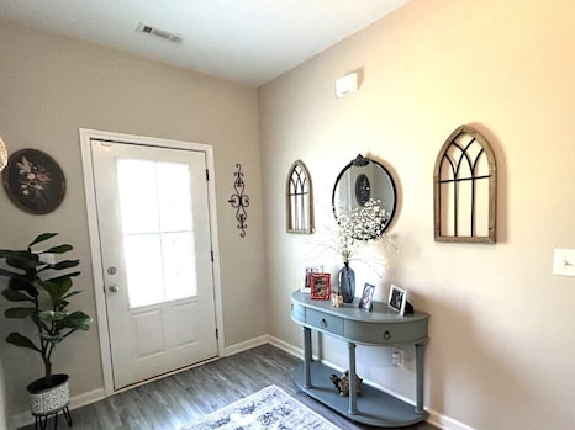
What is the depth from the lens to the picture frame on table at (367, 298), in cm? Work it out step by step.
Edges: (372, 283), (363, 310)
True size across the view ≈ 19.9 cm
Size in the image = sqrt((372 - 363)^2 + (310 - 283)^2) = 28 px
Focal length ≈ 330 px
Depth = focal length * true size / size in the image = 330 * 19.9 / 28 = 234.5 cm
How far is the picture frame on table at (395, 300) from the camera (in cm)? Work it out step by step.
Edges: (391, 285), (403, 315)
True size across the view ≈ 22.2 cm
Size in the image = sqrt((403 - 391)^2 + (315 - 285)^2) = 32 px
Depth = focal length * true size / size in the image = 330 * 22.2 / 32 = 228.9 cm
